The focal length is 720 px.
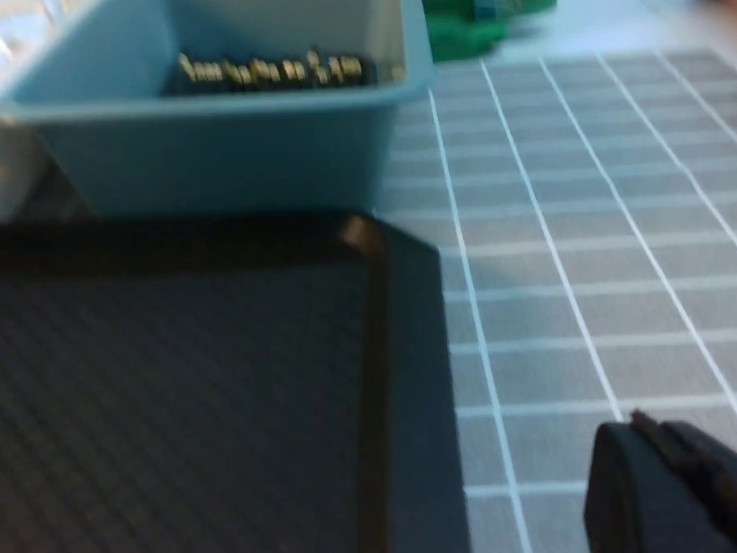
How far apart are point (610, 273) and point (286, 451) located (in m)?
0.20

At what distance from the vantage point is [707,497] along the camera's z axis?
0.09m

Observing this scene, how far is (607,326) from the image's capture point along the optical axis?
35.2cm

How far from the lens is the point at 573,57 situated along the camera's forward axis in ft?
2.03

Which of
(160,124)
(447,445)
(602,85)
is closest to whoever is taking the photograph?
(447,445)

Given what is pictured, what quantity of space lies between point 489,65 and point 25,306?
0.41 metres

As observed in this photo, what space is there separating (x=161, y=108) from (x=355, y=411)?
0.18 meters

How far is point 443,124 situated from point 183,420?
0.31m

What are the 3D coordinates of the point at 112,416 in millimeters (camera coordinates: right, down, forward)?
(-112, 61, 318)

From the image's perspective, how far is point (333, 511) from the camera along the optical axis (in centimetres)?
27.1

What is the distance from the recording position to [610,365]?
33.1 centimetres

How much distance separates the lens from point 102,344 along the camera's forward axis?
0.36 meters

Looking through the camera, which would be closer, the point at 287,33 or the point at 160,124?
the point at 160,124

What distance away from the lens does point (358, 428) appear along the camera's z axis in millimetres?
303

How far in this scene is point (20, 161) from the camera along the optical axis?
1.416ft

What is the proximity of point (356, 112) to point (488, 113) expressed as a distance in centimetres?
20.7

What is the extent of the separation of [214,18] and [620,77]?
1.094ft

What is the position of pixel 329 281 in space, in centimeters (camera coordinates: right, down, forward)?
(-2.1, 0.3, 38.7)

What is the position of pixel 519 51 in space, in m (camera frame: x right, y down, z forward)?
(0.132, -0.196, 0.634)

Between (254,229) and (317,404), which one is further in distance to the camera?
(254,229)

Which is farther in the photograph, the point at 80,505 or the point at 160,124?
the point at 160,124

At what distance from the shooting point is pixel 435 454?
25.3cm

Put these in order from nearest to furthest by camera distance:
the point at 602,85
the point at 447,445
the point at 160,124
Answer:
1. the point at 447,445
2. the point at 160,124
3. the point at 602,85
